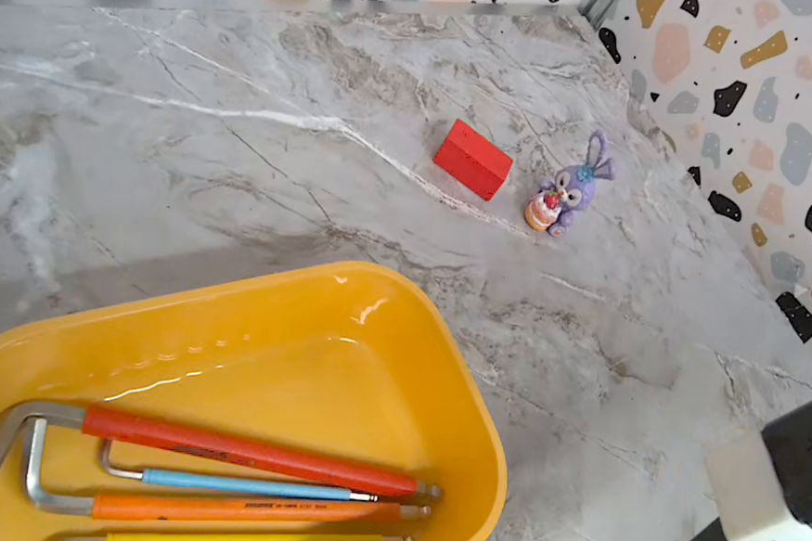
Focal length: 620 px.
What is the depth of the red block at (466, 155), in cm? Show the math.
Actual span ~ 5.6 cm
Opposite edges: (445, 140), (503, 182)
Span in pixels = sqrt((503 - 445)**2 + (182 - 140)**2) = 72 px
Distance = focal length * actual span / span in pixels = 620 * 5.6 / 72 = 48.2 cm
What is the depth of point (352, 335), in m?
0.394
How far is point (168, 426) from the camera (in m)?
0.318
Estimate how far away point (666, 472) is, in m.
0.482
